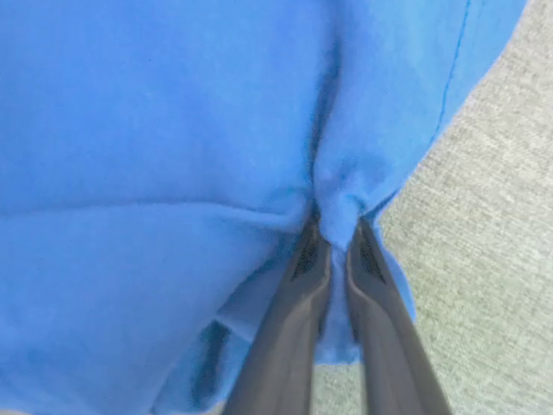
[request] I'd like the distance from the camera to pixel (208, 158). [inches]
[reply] approx. 3.8 inches
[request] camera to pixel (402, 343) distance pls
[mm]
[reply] approx. 63 millimetres
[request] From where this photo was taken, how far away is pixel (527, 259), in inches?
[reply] approx. 3.8 inches
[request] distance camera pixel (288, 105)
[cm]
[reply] approx. 9.4 centimetres
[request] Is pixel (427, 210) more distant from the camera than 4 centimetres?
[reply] yes
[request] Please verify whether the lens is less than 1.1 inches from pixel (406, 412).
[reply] no
